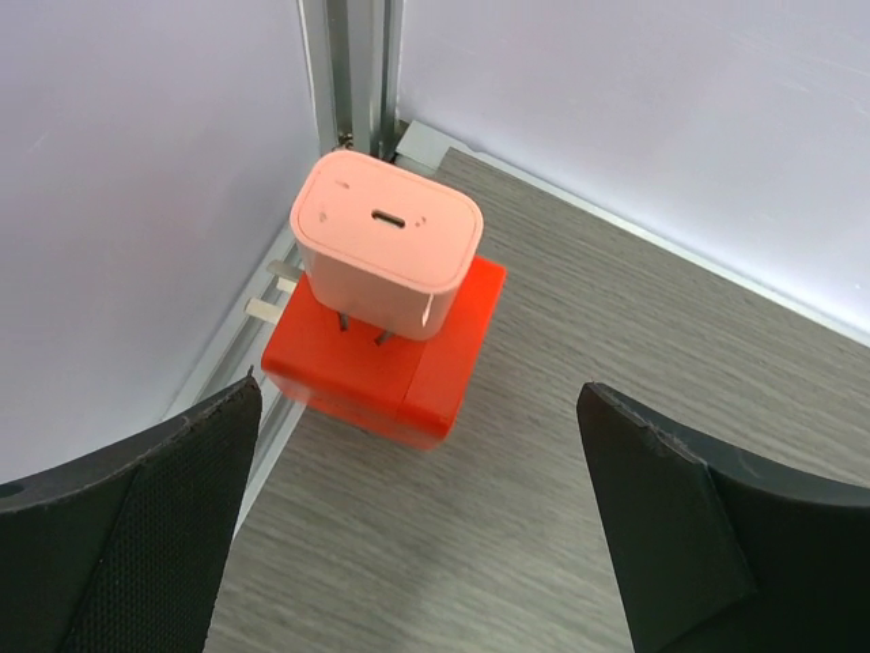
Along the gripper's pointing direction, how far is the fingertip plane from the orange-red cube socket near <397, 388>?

~0.006 m

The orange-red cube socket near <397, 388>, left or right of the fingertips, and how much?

0.008 m to the left

